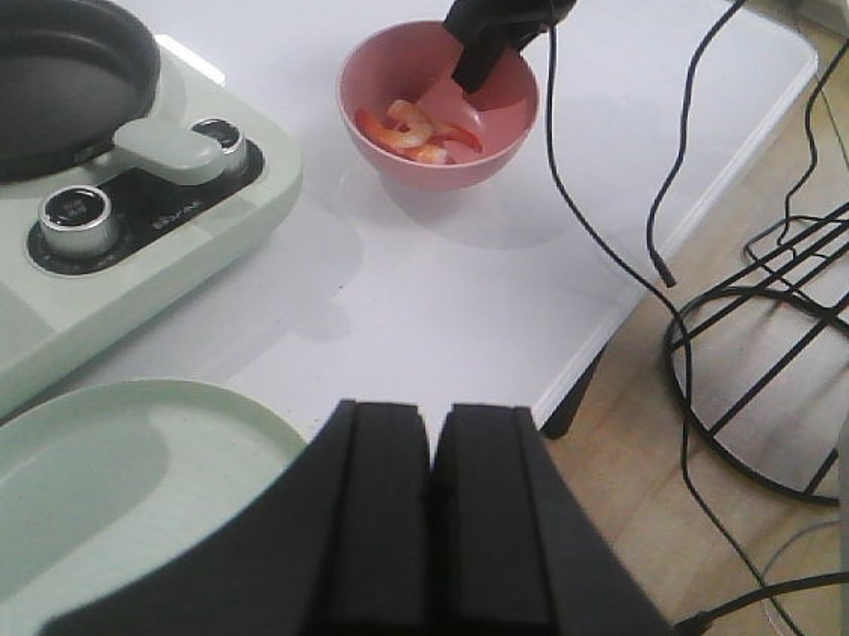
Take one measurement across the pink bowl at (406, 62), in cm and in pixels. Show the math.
True size ≈ 13.5 cm
Edge pixels: (342, 71), (521, 142)
Size in the image = √((521 - 342)² + (142 - 71)²) = 193 px
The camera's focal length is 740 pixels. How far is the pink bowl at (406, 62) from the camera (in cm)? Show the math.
Depth = focal length × true size / size in the image = 740 × 13.5 / 193 = 51.8 cm
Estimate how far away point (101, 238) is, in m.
0.363
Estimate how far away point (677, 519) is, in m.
1.325
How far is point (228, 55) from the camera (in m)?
0.590
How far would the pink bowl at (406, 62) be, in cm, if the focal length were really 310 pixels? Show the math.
Depth = focal length × true size / size in the image = 310 × 13.5 / 193 = 21.7 cm
